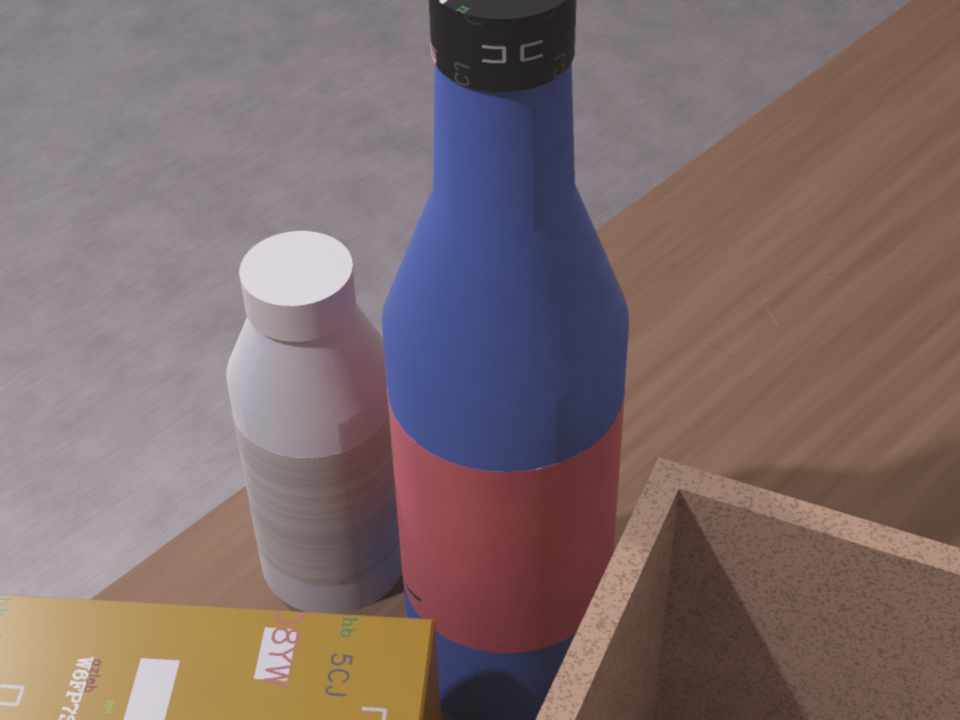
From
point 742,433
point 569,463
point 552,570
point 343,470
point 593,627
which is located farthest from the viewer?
point 742,433

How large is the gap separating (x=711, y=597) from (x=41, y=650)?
170 mm

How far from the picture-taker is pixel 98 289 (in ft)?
5.45

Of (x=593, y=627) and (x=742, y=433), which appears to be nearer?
(x=593, y=627)

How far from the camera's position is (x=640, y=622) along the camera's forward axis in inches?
14.38

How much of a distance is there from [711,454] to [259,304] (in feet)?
0.62

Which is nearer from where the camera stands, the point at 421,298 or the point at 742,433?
the point at 421,298

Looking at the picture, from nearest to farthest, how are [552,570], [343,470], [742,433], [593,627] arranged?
[593,627] → [552,570] → [343,470] → [742,433]

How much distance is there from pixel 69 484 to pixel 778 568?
46.98 inches

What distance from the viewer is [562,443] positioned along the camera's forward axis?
37.2 centimetres

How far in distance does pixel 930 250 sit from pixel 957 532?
14.0 cm

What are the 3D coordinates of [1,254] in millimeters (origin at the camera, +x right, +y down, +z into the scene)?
(-521, -115, 1706)

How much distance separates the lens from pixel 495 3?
30.8 cm

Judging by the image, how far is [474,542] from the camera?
1.297ft

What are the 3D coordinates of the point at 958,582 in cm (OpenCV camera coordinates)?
(10.6, 4.9, 34.6)

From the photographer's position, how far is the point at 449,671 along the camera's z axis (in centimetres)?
44.3

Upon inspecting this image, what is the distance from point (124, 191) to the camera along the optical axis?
5.839 feet

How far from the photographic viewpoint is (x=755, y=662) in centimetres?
39.6

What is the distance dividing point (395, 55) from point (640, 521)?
5.469ft

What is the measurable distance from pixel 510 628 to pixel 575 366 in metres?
0.09

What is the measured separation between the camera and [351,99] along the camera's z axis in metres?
1.90

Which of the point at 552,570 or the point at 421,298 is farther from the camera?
the point at 552,570

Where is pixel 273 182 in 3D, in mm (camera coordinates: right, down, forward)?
(-236, -202, 1787)
